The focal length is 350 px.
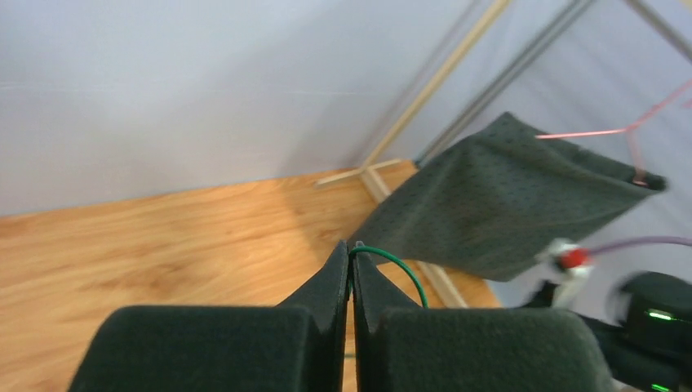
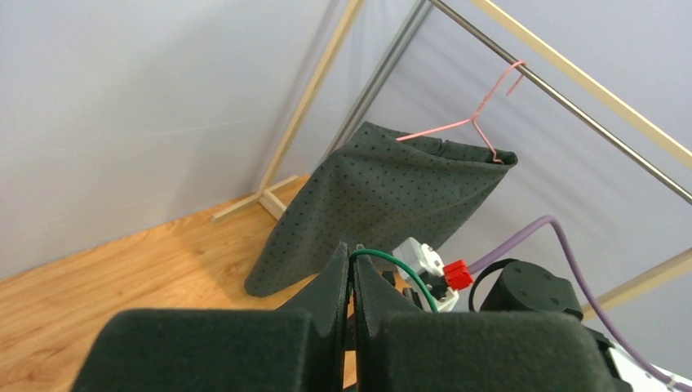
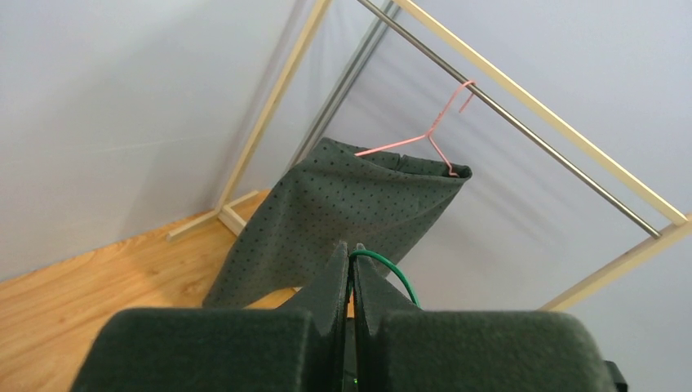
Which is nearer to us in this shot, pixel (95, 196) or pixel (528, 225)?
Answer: pixel (95, 196)
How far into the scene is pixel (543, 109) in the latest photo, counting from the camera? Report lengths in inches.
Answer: 18.4
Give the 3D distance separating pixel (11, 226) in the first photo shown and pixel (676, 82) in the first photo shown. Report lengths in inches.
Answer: 41.2
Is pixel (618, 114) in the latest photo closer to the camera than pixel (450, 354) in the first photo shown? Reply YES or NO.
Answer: NO
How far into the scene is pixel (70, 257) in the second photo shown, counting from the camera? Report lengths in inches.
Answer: 22.1
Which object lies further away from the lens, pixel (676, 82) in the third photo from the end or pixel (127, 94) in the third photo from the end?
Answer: pixel (676, 82) in the third photo from the end
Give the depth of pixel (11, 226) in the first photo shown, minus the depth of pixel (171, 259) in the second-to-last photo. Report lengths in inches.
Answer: -6.7
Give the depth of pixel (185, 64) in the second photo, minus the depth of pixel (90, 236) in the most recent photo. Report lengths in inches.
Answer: -5.0
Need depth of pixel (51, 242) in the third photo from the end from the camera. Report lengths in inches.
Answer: 19.1
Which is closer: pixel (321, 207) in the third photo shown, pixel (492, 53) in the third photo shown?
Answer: pixel (321, 207) in the third photo shown
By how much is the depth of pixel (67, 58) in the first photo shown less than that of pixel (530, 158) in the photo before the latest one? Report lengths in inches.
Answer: 14.5
